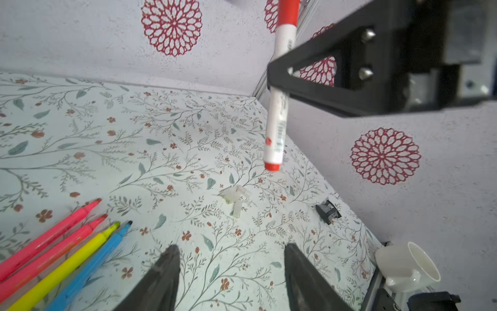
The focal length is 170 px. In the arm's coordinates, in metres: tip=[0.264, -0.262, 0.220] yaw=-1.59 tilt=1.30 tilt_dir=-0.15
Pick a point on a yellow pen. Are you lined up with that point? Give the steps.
Yellow pen: at (42, 288)
Going straight down, the gripper lands at: (160, 310)
Error right in the picture ≈ -0.134 m
Error up in the picture ≈ 0.010 m
Picture right, in the arm's axes = (cos(yaw), sin(yaw)) = (cos(-1.59), sin(-1.59)) = (-0.019, -1.000)
Picture up, in the arm's axes = (-sin(yaw), cos(yaw)) = (1.000, -0.019)
Move = error right × picture right + error up × picture up = -0.134 × (-0.019, -1.000) + 0.010 × (1.000, -0.019) = (0.013, 0.134) m
Target = tip + move = (0.264, -0.262) + (0.013, 0.134) = (0.277, -0.128) m
Distance to move = √(0.013² + 0.134²) = 0.135 m
Lined up (within 0.02 m)? 0.135 ≥ 0.02, so no
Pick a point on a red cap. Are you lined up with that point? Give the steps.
Red cap: at (270, 166)
Going straight down, the gripper lands at: (160, 310)
Error right in the picture ≈ 0.033 m
Error up in the picture ≈ 0.067 m
Picture right, in the arm's axes = (cos(yaw), sin(yaw)) = (cos(-1.59), sin(-1.59)) = (-0.019, -1.000)
Picture up, in the arm's axes = (-sin(yaw), cos(yaw)) = (1.000, -0.019)
Move = error right × picture right + error up × picture up = 0.033 × (-0.019, -1.000) + 0.067 × (1.000, -0.019) = (0.066, -0.034) m
Target = tip + move = (0.264, -0.262) + (0.066, -0.034) = (0.330, -0.296) m
Distance to move = √(0.066² + (-0.034)²) = 0.074 m
Lined up (within 0.02 m)? 0.074 ≥ 0.02, so no
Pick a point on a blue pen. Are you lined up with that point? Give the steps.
Blue pen: at (78, 283)
Going straight down, the gripper lands at: (160, 310)
Error right in the picture ≈ -0.103 m
Error up in the picture ≈ 0.018 m
Picture right, in the arm's axes = (cos(yaw), sin(yaw)) = (cos(-1.59), sin(-1.59)) = (-0.019, -1.000)
Picture up, in the arm's axes = (-sin(yaw), cos(yaw)) = (1.000, -0.019)
Move = error right × picture right + error up × picture up = -0.103 × (-0.019, -1.000) + 0.018 × (1.000, -0.019) = (0.020, 0.103) m
Target = tip + move = (0.264, -0.262) + (0.020, 0.103) = (0.284, -0.159) m
Distance to move = √(0.020² + 0.103²) = 0.105 m
Lined up (within 0.02 m)? 0.105 ≥ 0.02, so no
